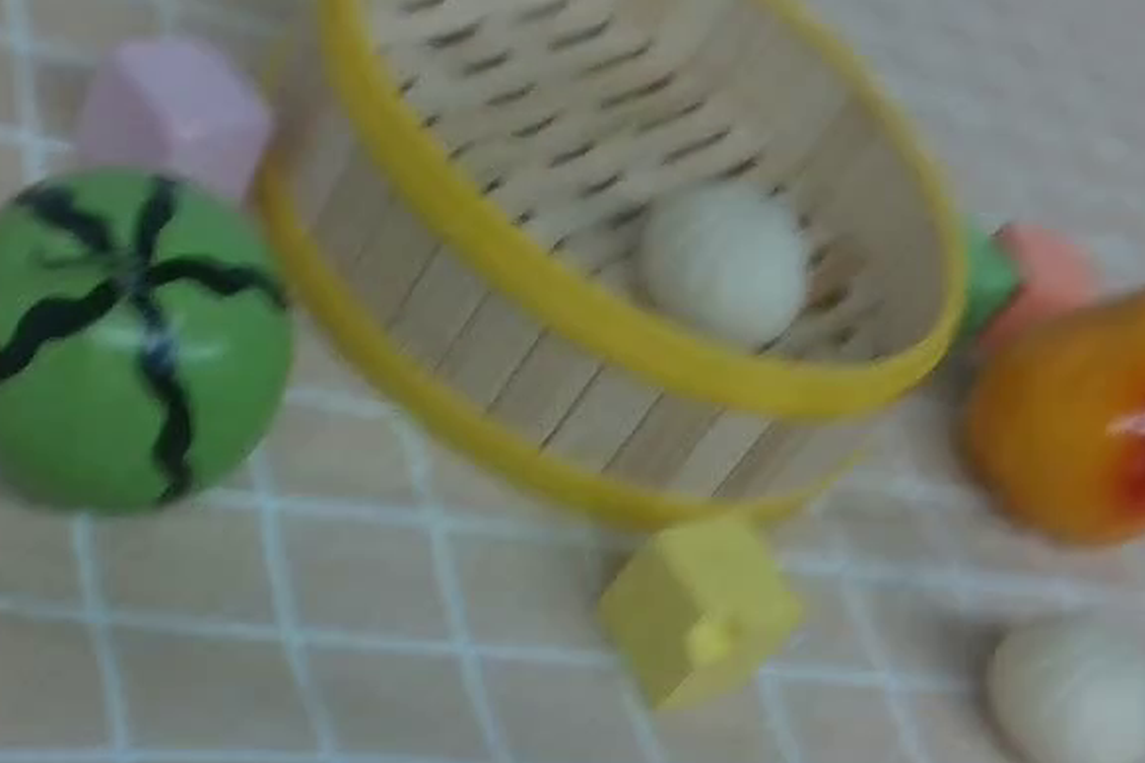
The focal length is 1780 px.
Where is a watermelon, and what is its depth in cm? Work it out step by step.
Pixel: (117, 318)
Edge pixels: (118, 170), (118, 511)
Size in pixels = 511 - 170 = 341 px
Physical size ≈ 7.4 cm
Distance from the camera = focal length · physical size / size in pixels = 1780 · 7.4 / 341 = 38.6 cm
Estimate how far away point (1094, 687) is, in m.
0.507
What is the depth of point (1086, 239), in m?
0.783
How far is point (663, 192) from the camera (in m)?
0.575
